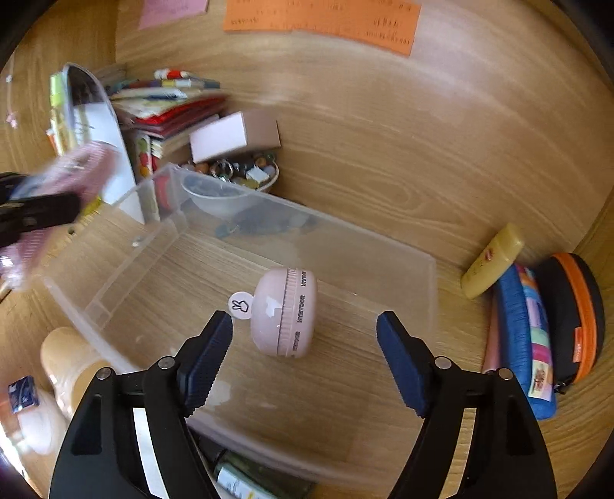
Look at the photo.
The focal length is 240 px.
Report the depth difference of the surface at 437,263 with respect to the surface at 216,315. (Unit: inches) 6.6 in
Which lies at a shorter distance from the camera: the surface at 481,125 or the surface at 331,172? The surface at 481,125
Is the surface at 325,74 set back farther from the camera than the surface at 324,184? Nope
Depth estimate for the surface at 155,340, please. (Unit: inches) 6.3 in
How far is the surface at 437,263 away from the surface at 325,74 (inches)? 10.1 in
